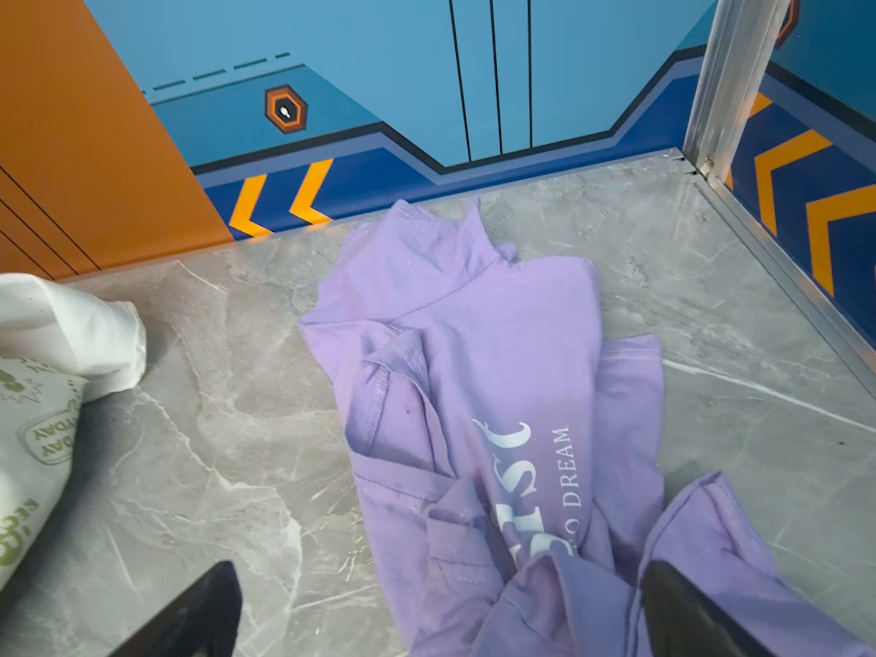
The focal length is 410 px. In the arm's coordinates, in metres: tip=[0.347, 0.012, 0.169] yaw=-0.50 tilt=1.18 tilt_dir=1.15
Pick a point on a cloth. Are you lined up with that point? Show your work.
Cloth: at (503, 415)
Where the gripper would land, going straight down: (481, 639)
Offset right in the picture ≈ 0.020 m
Offset up in the picture ≈ 0.124 m
Picture right, in the arm's axes = (cos(yaw), sin(yaw)) = (cos(-0.50), sin(-0.50)) = (0.878, -0.479)
Picture up, in the arm's axes = (-sin(yaw), cos(yaw)) = (0.479, 0.878)
Move = offset right · picture right + offset up · picture up = 0.020 · (0.878, -0.479) + 0.124 · (0.479, 0.878) = (0.077, 0.099) m
Target = tip + move = (0.347, 0.012) + (0.077, 0.099) = (0.424, 0.111) m
Length of the move = √(0.077² + 0.099²) = 0.125 m
Lined up (within 0.02 m)? 0.125 ≥ 0.02, so no
